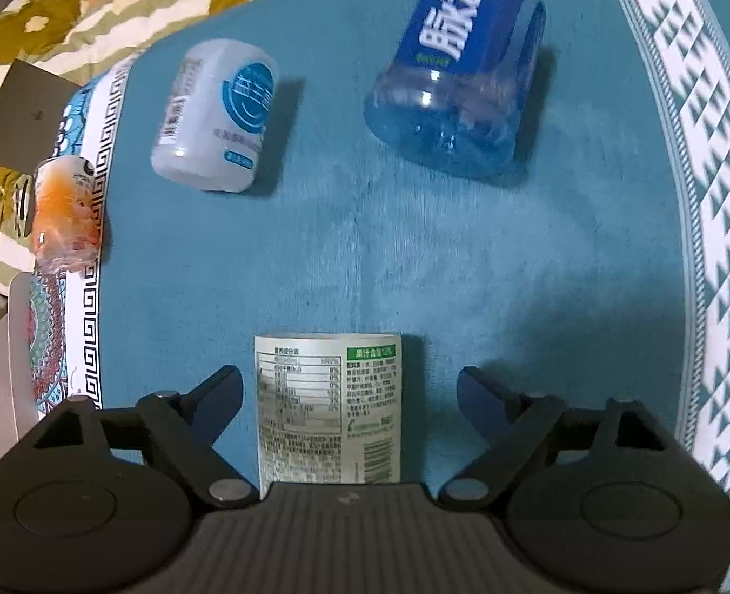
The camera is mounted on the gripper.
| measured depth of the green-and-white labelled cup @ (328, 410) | 13.8 cm. |
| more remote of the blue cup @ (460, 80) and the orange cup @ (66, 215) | The orange cup. |
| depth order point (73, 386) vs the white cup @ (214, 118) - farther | Point (73, 386). |
